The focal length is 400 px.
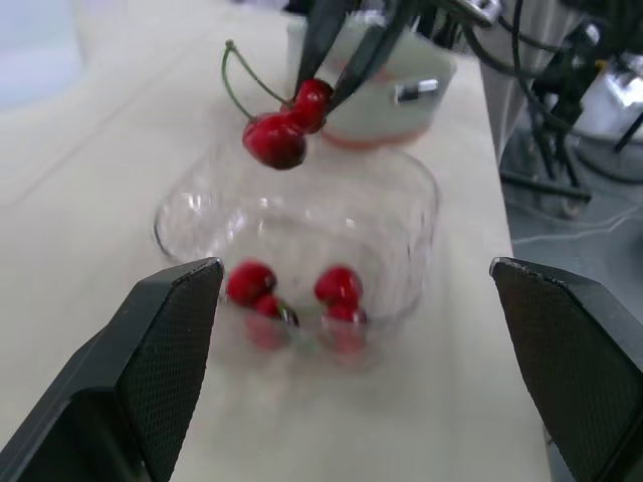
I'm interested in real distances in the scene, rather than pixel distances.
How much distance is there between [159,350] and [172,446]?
0.060ft

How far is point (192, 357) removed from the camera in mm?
79

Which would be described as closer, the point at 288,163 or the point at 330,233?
the point at 288,163

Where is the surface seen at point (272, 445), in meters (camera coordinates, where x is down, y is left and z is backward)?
(0.107, 0.026, -0.205)

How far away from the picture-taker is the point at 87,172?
0.32 meters

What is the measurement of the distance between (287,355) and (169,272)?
0.555 ft

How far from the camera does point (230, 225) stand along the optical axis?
0.30 metres

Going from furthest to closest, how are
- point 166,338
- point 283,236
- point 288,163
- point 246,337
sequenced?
point 283,236, point 246,337, point 288,163, point 166,338

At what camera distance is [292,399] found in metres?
0.22

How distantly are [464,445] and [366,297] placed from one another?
10.6cm

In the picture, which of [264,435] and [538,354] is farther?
[264,435]

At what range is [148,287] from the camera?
74 millimetres

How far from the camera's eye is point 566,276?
7.7cm

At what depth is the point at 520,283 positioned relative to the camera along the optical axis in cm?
8.8

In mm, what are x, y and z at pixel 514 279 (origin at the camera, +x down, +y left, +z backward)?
(9, -45, -91)

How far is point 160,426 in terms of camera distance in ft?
0.21

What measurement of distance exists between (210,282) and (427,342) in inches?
7.98

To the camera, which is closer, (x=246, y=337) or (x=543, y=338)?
(x=543, y=338)

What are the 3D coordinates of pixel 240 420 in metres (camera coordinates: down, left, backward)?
(0.097, 0.044, -0.211)

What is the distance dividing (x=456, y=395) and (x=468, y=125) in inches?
13.75

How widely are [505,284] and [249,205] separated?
254 mm

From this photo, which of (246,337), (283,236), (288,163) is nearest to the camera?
(288,163)

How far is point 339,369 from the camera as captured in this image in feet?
0.78
